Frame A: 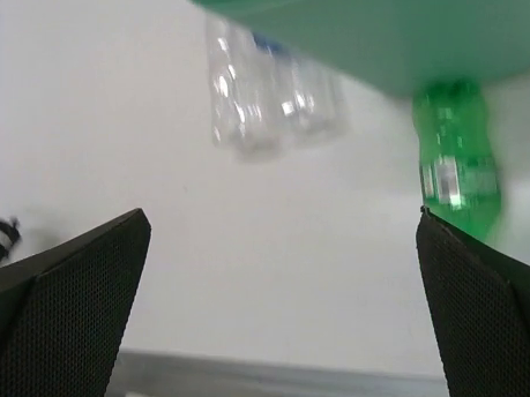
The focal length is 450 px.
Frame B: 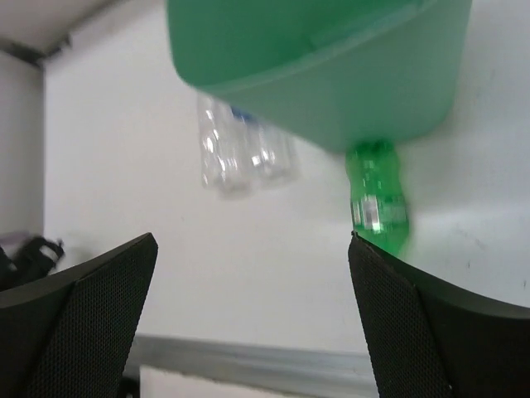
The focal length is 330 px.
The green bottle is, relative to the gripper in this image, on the right.
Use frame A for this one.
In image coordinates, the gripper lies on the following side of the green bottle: left.
